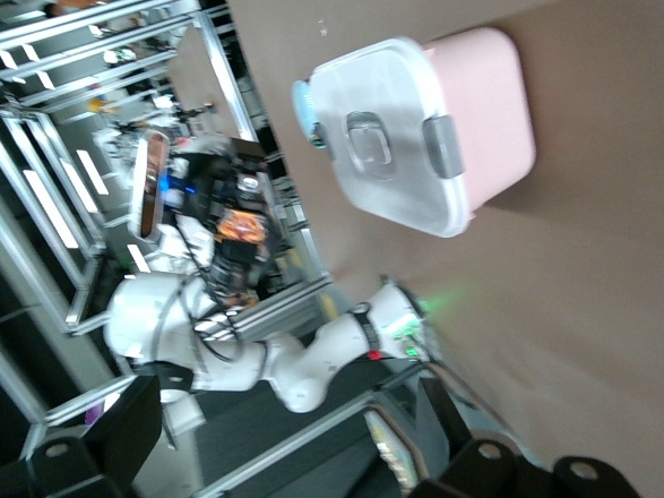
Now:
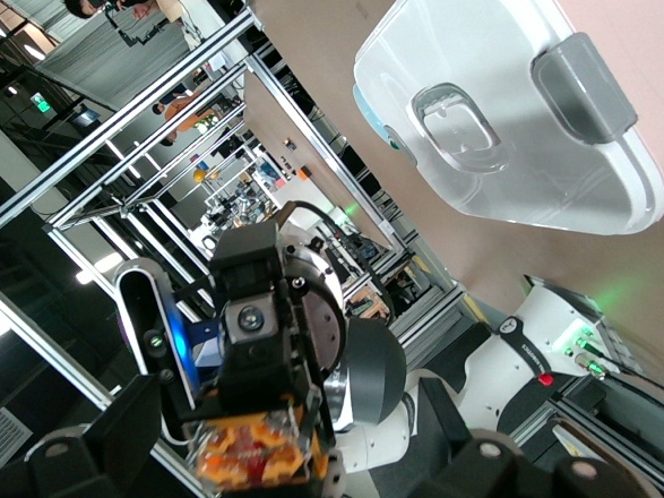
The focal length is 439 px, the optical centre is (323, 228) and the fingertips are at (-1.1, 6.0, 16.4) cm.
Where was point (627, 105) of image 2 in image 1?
[461, 162]
